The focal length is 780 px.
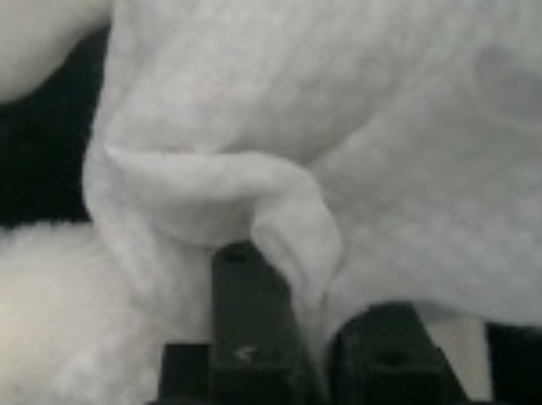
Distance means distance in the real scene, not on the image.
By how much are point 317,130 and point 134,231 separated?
2.8 centimetres

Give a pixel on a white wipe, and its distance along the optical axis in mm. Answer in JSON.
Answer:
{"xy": [389, 120], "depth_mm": 100}

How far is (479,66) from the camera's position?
0.10 metres

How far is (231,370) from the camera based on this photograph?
0.243ft

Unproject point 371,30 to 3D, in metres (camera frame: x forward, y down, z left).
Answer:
(0.101, -0.022, -0.012)

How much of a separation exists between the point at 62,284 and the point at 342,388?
48mm

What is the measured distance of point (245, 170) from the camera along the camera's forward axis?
9.7 centimetres

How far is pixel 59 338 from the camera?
106 millimetres

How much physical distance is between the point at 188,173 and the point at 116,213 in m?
0.01

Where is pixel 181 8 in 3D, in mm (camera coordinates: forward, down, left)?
(108, -27, 13)

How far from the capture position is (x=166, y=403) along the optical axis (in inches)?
2.80

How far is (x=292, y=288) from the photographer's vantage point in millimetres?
93

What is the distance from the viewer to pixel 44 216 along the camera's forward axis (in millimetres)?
121

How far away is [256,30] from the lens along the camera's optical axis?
0.10 metres
